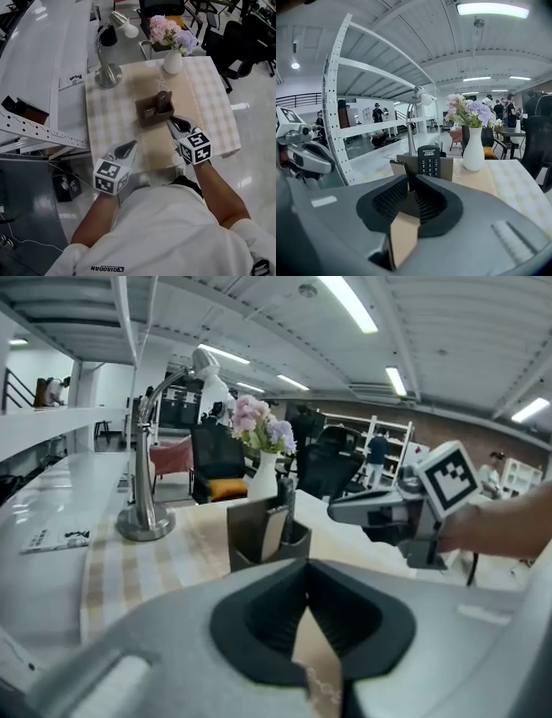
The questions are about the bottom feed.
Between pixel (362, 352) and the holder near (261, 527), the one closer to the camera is the holder near (261, 527).
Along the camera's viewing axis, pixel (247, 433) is 0.4 m out.
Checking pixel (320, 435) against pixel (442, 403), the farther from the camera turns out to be pixel (442, 403).
